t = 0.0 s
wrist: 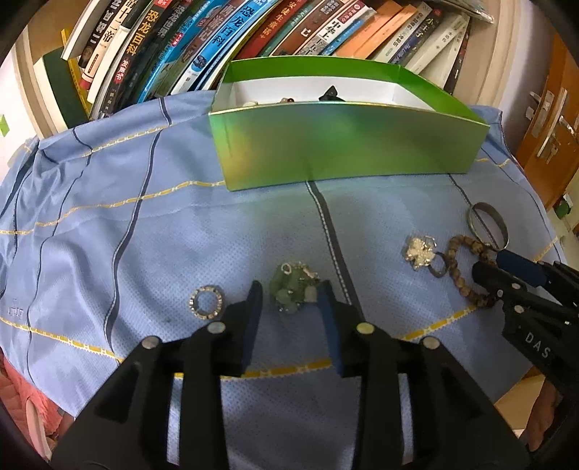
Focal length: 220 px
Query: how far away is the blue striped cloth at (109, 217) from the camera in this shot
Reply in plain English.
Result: Maybe 17.0 cm.
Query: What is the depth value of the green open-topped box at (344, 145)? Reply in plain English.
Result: Roughly 16.1 cm from the viewpoint.
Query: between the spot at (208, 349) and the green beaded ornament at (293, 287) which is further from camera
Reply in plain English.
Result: The green beaded ornament at (293, 287) is more distant.
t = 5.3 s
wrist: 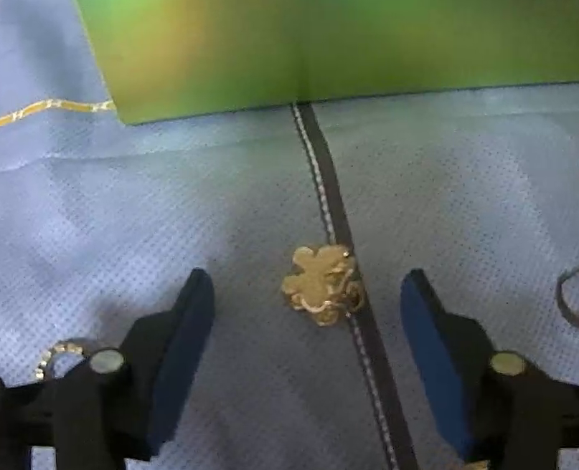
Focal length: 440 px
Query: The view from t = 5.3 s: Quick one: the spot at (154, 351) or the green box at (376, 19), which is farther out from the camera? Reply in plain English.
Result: The more distant is the green box at (376, 19).
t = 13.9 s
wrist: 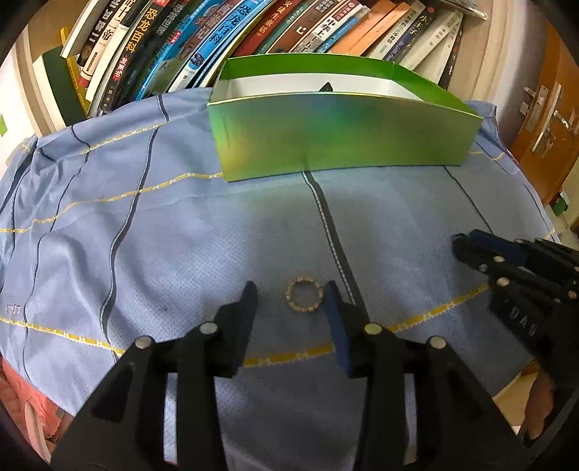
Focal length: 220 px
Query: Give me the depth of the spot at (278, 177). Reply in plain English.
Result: The camera is 18.8 cm from the spot at (278, 177).
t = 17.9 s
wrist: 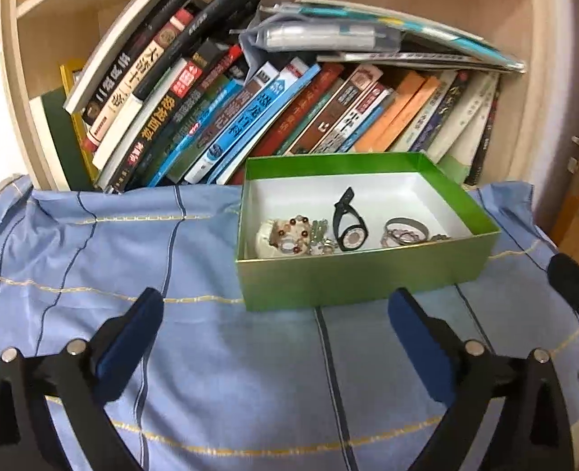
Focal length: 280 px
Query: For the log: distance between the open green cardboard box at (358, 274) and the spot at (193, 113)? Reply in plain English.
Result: Somewhere around 28.3 cm.
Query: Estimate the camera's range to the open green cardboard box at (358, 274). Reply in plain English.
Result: That's 24.5 cm.
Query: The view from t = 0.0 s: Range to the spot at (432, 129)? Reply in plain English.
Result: Approximately 15.2 cm.
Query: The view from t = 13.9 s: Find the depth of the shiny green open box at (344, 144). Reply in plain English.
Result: It's roughly 17.1 cm from the lens.
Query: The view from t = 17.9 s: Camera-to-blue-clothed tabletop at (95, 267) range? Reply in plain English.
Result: Around 31.1 cm.
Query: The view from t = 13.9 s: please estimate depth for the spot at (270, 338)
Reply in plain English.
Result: 11.4 cm, roughly.
